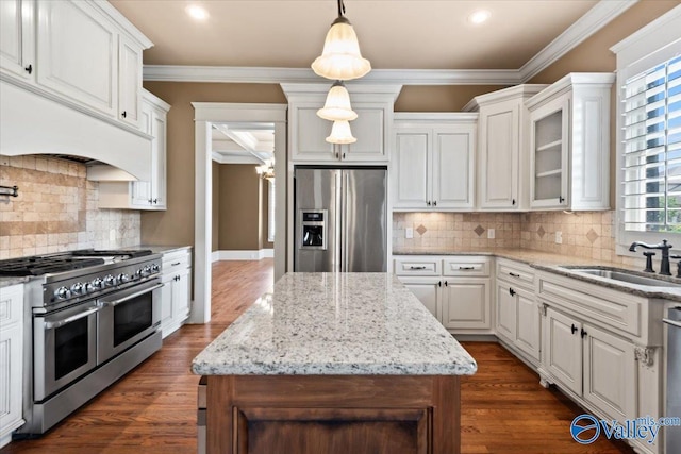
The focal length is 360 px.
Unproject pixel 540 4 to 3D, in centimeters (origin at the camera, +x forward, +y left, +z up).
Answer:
(281, -155, 173)

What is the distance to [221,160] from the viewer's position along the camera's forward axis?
9.55 m

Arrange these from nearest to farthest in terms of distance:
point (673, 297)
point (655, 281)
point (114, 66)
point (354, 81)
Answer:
point (673, 297), point (655, 281), point (114, 66), point (354, 81)

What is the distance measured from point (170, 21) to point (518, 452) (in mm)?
4012

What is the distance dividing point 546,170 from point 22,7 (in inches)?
152

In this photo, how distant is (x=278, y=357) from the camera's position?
0.88 meters

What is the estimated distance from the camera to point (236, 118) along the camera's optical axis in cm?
407

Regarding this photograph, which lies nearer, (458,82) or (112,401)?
(112,401)

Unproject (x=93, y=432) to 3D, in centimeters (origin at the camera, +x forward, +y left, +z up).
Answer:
(210, 144, -120)

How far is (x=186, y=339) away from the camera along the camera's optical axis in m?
3.63

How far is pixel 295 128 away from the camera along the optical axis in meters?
3.58

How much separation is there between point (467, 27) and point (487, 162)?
1.27 meters

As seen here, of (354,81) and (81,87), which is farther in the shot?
(354,81)

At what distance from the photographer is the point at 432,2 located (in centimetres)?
279

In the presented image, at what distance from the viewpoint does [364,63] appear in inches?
59.7

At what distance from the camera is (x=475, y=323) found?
358 cm

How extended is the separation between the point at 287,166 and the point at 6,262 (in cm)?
242

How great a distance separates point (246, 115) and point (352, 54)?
2.89 meters

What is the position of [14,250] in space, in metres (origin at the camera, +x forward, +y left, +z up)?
(2.43, 2.19, -0.16)

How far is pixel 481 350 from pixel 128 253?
3226 millimetres

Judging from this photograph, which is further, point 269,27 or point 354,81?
point 354,81

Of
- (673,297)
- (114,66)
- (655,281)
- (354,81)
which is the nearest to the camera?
(673,297)

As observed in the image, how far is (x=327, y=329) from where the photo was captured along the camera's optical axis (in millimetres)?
1104
